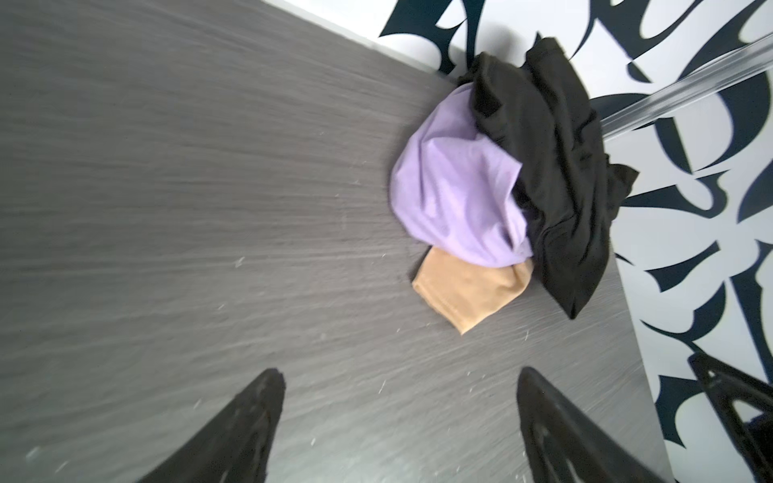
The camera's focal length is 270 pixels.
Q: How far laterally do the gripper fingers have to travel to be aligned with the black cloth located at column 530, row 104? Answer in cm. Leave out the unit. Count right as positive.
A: 13.9
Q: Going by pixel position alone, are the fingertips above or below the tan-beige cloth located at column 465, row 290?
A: below
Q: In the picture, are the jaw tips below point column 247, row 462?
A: nope
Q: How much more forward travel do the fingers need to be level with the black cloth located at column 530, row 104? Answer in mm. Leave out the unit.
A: 235
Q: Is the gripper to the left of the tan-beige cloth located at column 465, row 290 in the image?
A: yep
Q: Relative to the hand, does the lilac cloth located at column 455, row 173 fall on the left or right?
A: right
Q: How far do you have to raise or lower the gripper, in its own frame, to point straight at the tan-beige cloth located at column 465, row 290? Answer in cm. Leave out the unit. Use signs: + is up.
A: -8.6
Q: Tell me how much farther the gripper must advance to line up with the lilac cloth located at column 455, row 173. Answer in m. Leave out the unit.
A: 0.190
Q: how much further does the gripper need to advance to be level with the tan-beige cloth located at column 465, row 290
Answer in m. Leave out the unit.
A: 0.158
